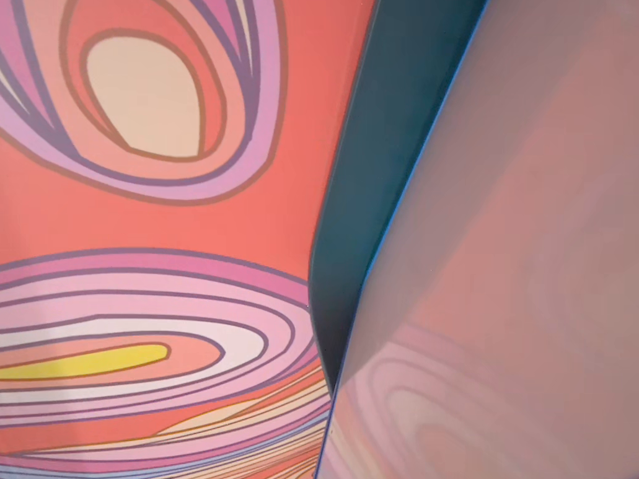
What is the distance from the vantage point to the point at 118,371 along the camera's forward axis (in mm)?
341

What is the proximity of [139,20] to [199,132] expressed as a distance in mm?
55

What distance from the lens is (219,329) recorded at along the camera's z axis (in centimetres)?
33.9

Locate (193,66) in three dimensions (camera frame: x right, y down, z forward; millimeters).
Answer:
(-62, -79, 218)

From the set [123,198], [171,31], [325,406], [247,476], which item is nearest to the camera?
[171,31]

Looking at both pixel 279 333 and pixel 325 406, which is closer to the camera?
pixel 279 333

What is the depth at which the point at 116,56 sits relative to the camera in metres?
0.21

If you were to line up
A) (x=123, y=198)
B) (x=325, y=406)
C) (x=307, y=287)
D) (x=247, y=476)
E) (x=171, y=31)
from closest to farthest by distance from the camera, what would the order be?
(x=171, y=31) < (x=123, y=198) < (x=307, y=287) < (x=325, y=406) < (x=247, y=476)

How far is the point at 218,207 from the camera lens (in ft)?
0.89

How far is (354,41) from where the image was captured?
0.747ft

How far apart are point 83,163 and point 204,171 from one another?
6.1cm

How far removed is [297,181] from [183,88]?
0.270 ft

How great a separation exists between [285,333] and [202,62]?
0.711ft

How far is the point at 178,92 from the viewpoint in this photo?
22.4cm

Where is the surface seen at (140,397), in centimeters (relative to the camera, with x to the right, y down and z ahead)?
(-15.6, 13.0, 36.9)

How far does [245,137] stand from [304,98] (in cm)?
4.0

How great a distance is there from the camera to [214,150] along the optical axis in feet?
0.81

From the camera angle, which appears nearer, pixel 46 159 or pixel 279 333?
pixel 46 159

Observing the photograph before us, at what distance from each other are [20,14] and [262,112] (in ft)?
0.36

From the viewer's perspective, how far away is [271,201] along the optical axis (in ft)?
0.91

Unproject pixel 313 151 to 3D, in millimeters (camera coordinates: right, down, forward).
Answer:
(-3, -50, 262)

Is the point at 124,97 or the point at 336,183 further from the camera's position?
the point at 336,183

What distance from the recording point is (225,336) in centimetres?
34.7
